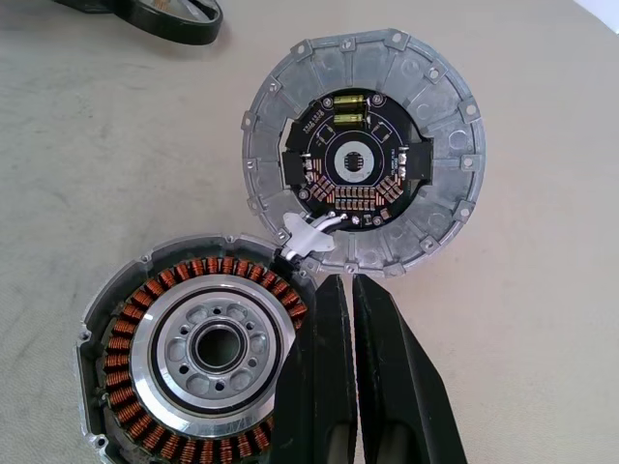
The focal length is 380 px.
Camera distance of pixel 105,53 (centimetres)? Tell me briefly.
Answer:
The distance from the camera to pixel 105,53 is 23.6 centimetres.
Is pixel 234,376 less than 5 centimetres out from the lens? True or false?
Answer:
false
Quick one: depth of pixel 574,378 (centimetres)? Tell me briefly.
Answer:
Pixel 574,378 has a depth from the camera of 18.0 centimetres.
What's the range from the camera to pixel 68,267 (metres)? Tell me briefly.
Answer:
Seen from the camera, pixel 68,267 lies at a depth of 0.154 metres.
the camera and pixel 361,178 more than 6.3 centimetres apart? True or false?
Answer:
true
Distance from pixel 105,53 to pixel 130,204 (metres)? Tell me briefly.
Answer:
The vector from pixel 130,204 to pixel 105,53 has a length of 0.123 metres.
